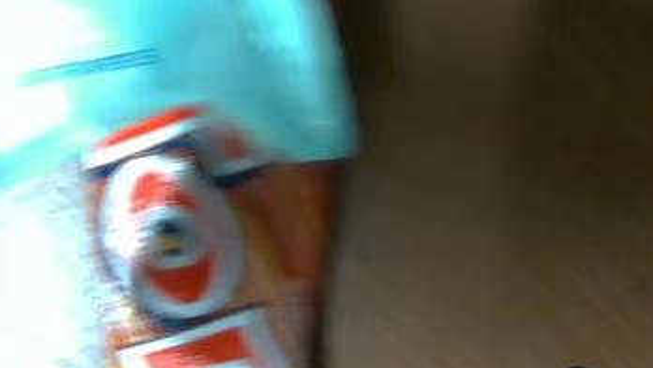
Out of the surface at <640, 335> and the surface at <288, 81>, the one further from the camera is the surface at <640, 335>.
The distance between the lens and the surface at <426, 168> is 13.4cm.
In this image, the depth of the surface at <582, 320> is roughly 14.7cm.
